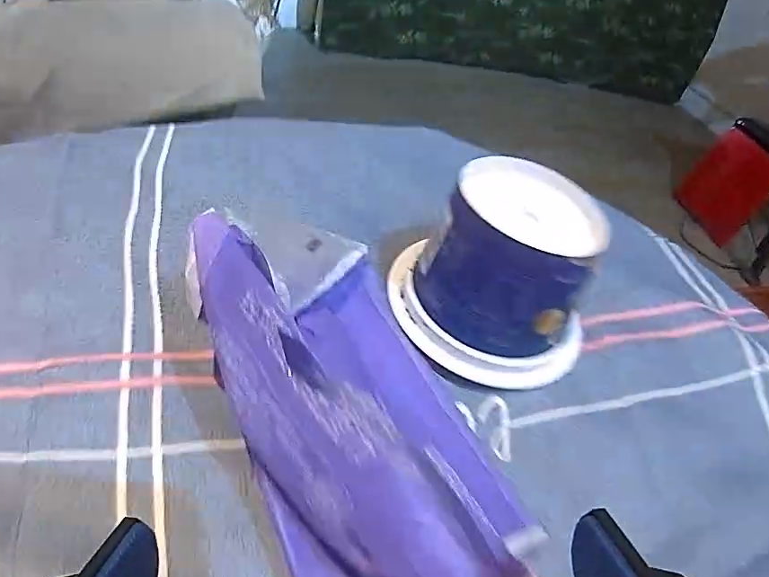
What's the grasp width for the dark blue cup located at (x=512, y=259)?
a) 34 millimeters
b) 58 millimeters
-> b
Depth to the dark blue cup located at (x=512, y=259), please.
a) 189 millimeters
b) 87 millimeters
c) 411 millimeters
-> a
What's the 3D distance the dark blue cup located at (x=512, y=259) to the purple plastic wrapper located at (x=402, y=535)?
a) 108 millimeters
b) 74 millimeters
-> a
